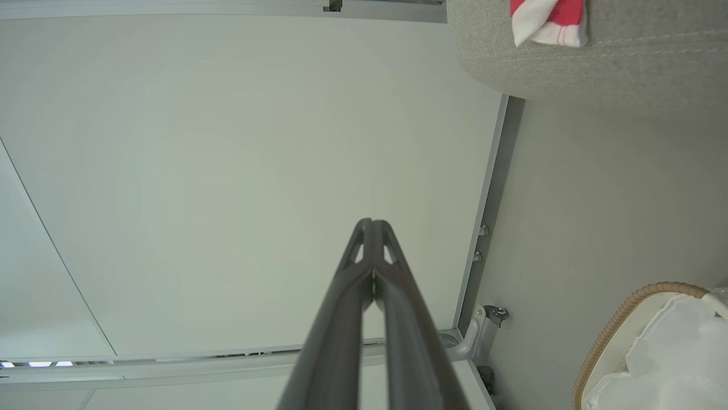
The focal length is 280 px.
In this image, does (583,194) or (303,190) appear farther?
(303,190)

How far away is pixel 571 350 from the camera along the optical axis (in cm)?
62.4

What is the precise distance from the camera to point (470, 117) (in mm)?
710

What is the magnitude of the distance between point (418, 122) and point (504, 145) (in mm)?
301

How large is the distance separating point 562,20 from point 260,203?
2.358 feet

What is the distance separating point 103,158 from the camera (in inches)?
25.94

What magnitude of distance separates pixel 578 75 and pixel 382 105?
51.6 cm

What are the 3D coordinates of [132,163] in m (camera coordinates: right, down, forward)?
(-0.565, -0.147, 0.673)

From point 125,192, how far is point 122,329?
53.7cm

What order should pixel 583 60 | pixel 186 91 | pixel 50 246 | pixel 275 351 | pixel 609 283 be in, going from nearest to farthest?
pixel 583 60 < pixel 609 283 < pixel 186 91 < pixel 50 246 < pixel 275 351

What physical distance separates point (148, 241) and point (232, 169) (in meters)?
0.34

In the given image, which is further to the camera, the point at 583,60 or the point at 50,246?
the point at 50,246

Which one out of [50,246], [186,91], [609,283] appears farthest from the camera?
[50,246]

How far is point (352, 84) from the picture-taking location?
648 mm

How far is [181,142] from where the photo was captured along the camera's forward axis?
663mm

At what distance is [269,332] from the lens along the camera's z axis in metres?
1.01

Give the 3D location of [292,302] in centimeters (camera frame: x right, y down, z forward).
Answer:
(-24.0, 26.6, 95.0)

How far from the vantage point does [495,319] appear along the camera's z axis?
861mm

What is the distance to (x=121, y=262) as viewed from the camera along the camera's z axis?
0.80 meters

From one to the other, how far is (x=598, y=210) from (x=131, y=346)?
144.7 centimetres

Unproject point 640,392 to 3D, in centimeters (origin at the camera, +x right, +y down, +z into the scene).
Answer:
(39.4, 24.0, 37.2)

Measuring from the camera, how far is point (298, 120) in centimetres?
67.2
